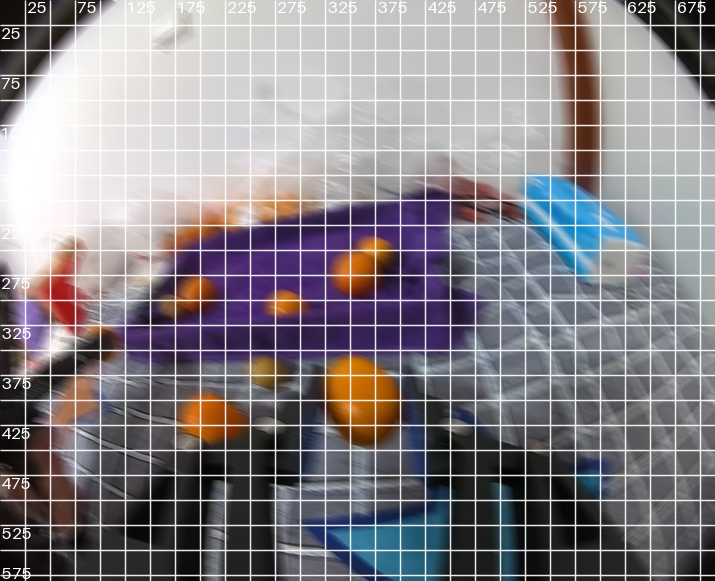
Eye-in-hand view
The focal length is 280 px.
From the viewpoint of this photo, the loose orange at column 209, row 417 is 13.3 cm away.
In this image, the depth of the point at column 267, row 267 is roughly 32.0 cm.
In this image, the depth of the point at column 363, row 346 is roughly 19.3 cm.
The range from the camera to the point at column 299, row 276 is 28.8 cm.
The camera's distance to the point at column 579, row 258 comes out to 20.3 cm.
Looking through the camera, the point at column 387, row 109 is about 27.9 cm away.
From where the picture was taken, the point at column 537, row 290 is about 20.7 cm away.
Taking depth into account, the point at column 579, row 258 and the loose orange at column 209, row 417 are 32.5 cm apart.
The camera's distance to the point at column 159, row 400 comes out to 18.2 cm.
